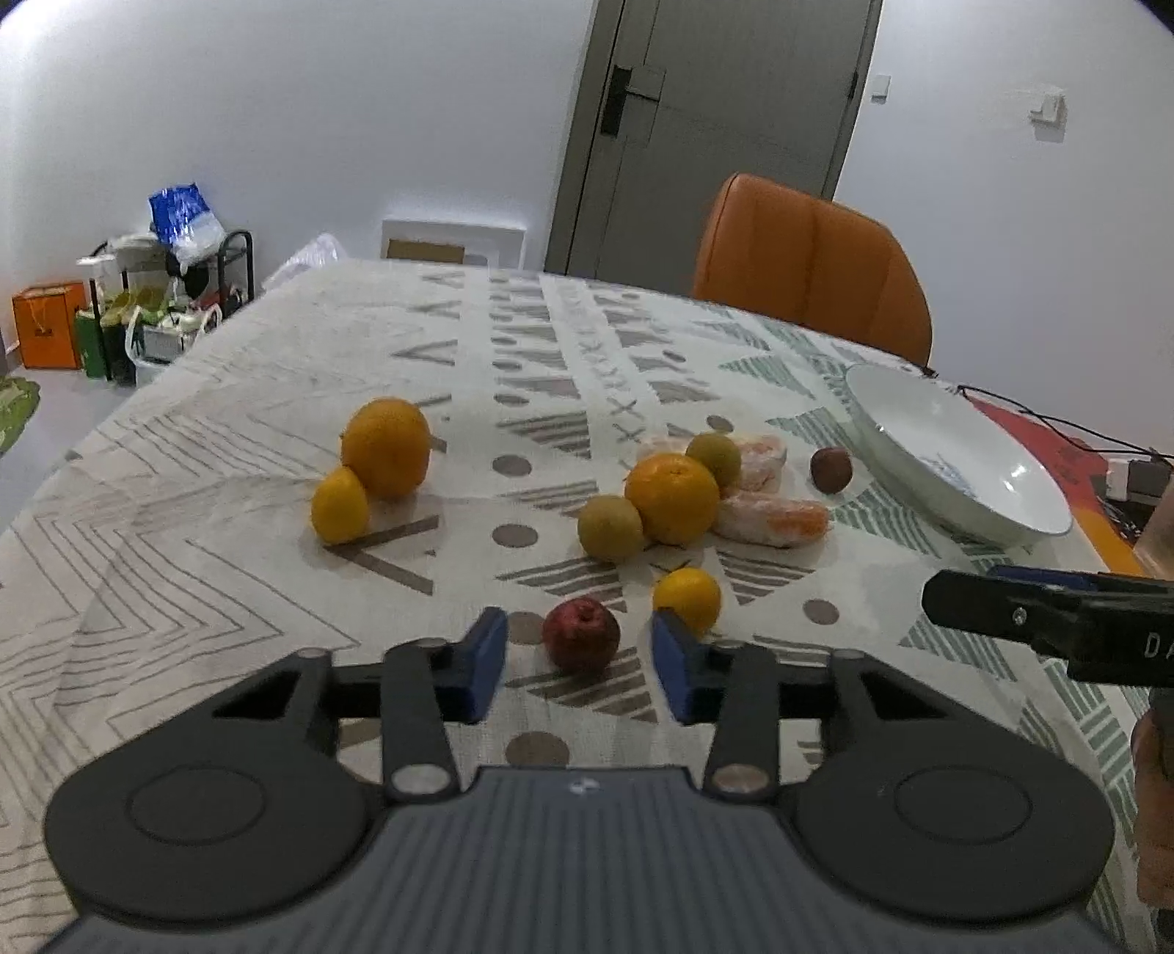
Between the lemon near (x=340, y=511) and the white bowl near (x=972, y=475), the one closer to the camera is the lemon.
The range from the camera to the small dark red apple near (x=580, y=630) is 17 cm.
